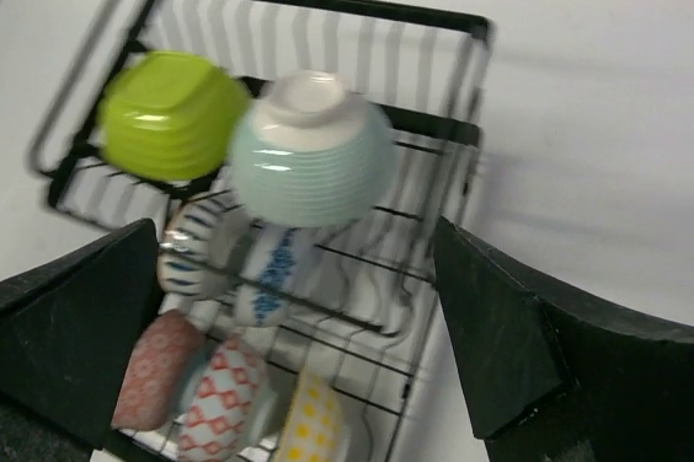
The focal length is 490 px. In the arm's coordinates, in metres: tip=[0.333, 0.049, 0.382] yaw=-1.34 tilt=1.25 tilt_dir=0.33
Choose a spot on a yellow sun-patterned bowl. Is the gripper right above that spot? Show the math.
Yellow sun-patterned bowl: pixel (315, 436)
Going straight down, the gripper lands at: (405, 315)
Error right in the image ≈ -0.066 m
Error up in the image ≈ -0.097 m
Image right, in the arm's axes = (cos(yaw), sin(yaw)) = (cos(-1.34), sin(-1.34)) = (0.229, -0.973)
Image up, in the arm's axes = (-sin(yaw), cos(yaw)) = (0.973, 0.229)
Move = error right * image right + error up * image up = -0.066 * (0.229, -0.973) + (-0.097) * (0.973, 0.229) = (-0.109, 0.042) m
Target = tip + move = (0.333, 0.049) + (-0.109, 0.042) = (0.224, 0.091) m
Length of the move = sqrt((-0.109)^2 + 0.042^2) = 0.117 m
Lined up (within 0.02 m)? 0.117 >= 0.02, so no
